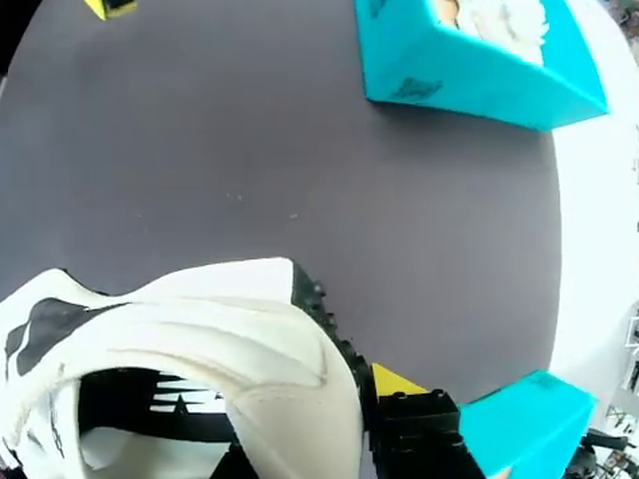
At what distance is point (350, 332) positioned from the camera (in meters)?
0.287

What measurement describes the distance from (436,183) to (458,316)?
164 millimetres

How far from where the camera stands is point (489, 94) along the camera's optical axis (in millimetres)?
230

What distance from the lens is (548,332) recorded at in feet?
1.115

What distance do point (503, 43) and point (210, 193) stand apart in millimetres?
477

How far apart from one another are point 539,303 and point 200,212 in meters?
0.477

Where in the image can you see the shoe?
(210, 349)

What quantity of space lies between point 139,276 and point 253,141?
0.595ft

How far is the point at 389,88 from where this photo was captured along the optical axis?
24.7 centimetres

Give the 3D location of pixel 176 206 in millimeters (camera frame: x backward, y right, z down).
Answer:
(-256, -144, -35)

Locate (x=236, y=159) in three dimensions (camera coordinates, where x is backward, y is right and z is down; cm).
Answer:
(-26.3, -8.3, -7.9)

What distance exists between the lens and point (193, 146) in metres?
0.255

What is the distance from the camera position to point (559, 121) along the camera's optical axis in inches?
10.08

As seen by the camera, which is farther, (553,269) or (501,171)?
(553,269)

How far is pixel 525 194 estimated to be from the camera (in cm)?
31.7

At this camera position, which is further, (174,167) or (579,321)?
(579,321)

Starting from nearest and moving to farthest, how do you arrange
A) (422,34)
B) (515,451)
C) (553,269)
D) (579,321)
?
1. (422,34)
2. (515,451)
3. (553,269)
4. (579,321)

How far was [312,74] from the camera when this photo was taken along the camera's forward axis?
0.881ft
